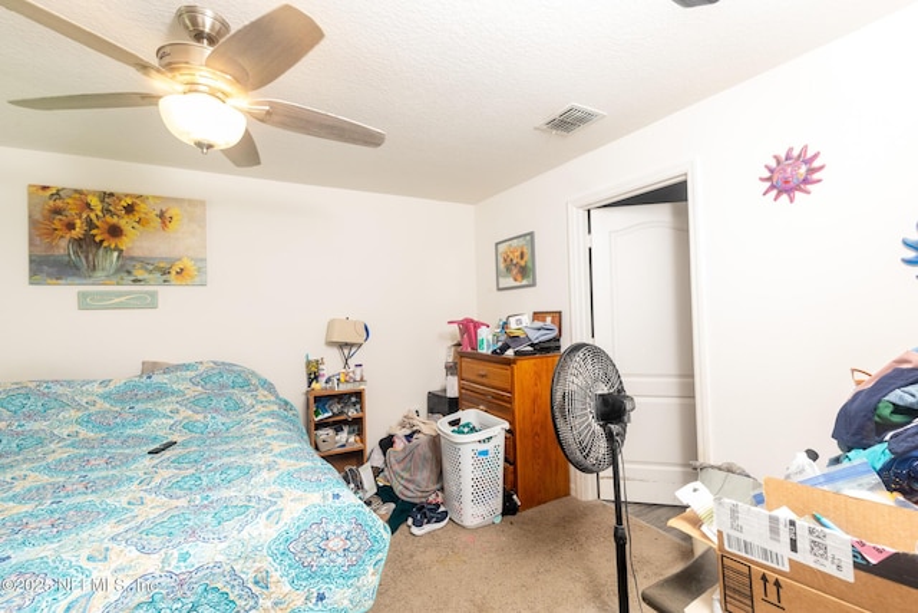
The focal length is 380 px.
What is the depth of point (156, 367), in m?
2.33
